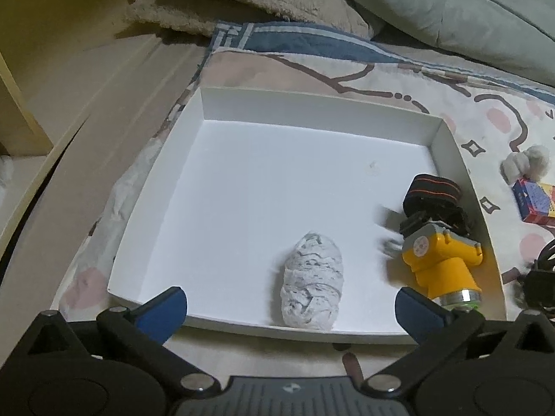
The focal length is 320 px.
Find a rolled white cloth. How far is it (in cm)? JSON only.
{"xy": [312, 284], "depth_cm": 23.1}
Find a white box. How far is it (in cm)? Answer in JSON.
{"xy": [321, 106], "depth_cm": 37.5}
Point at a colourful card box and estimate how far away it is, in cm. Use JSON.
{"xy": [544, 202], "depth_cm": 31.7}
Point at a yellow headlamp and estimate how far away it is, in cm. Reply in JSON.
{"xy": [440, 259], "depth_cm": 24.3}
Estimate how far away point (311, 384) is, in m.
0.061
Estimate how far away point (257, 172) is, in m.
0.351
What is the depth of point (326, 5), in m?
0.495
